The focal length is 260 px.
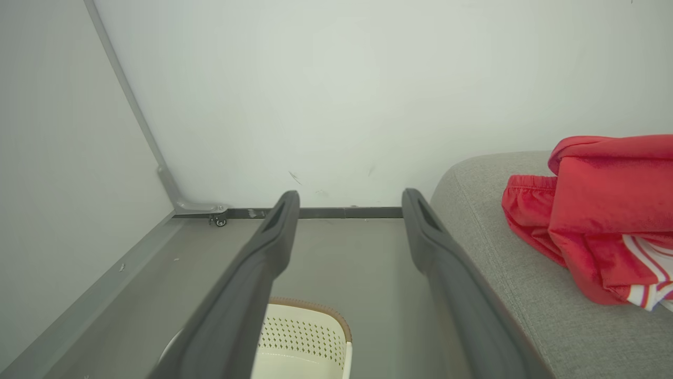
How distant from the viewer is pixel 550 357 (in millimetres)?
220

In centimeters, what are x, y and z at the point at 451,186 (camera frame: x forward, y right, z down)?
(49.4, 21.7, -4.5)

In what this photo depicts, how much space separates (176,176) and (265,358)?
79.2 cm

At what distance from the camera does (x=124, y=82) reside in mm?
836

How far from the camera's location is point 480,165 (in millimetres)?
479

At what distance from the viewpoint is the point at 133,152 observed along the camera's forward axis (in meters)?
0.875

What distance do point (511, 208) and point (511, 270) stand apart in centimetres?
7.5

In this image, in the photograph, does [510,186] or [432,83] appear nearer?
[510,186]

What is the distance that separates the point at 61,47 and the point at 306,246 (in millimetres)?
891

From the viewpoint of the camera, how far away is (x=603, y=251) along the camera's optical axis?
0.218 m

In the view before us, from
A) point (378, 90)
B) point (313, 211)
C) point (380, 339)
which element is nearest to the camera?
point (380, 339)

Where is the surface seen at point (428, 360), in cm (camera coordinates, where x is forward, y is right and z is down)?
(55.8, 19.8, 32.7)

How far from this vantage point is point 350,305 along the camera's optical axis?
69.6cm

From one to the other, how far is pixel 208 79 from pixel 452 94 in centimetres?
71.5

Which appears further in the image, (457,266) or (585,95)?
(585,95)

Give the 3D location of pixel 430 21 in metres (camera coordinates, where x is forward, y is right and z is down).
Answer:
(0.612, 0.223, -0.450)

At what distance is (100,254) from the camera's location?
29.49 inches

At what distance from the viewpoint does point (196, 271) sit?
85.3 centimetres

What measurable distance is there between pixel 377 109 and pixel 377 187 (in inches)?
10.25

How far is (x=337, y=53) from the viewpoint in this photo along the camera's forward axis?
68.9 centimetres

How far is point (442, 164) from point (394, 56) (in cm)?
34.7

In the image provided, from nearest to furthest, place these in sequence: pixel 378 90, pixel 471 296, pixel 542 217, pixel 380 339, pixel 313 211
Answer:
pixel 471 296, pixel 542 217, pixel 380 339, pixel 378 90, pixel 313 211
